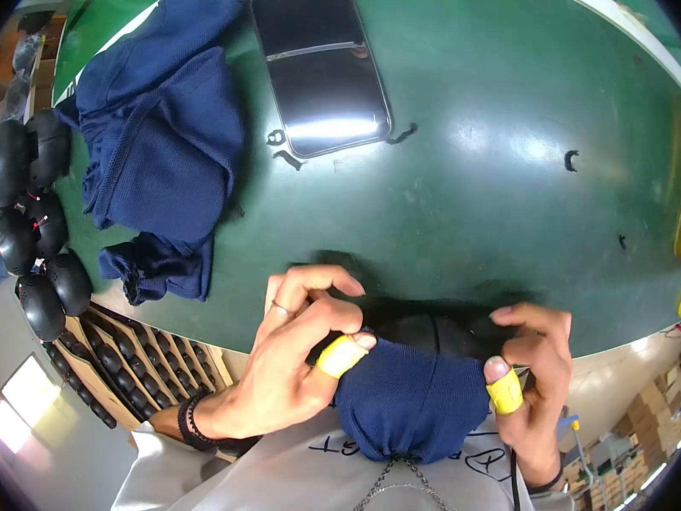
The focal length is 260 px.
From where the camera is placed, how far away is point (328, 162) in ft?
0.586

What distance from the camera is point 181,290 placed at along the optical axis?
0.242m

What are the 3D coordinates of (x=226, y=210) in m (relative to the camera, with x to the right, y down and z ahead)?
(-0.100, -0.039, 0.211)

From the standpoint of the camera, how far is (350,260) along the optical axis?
0.214m

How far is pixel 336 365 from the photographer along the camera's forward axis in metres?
0.172

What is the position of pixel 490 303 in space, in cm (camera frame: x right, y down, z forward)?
(13.5, 4.4, 20.6)

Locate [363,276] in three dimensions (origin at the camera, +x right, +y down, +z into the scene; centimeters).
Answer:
(2.0, 1.8, 21.7)

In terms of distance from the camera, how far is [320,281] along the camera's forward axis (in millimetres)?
180

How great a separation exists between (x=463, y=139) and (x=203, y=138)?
326 millimetres

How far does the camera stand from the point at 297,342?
0.504 ft

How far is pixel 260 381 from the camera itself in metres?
0.161

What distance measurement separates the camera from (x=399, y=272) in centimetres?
20.8

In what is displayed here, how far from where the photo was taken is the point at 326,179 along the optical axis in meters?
0.184

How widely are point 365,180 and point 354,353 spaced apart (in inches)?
4.79

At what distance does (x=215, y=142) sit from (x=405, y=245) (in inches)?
6.13
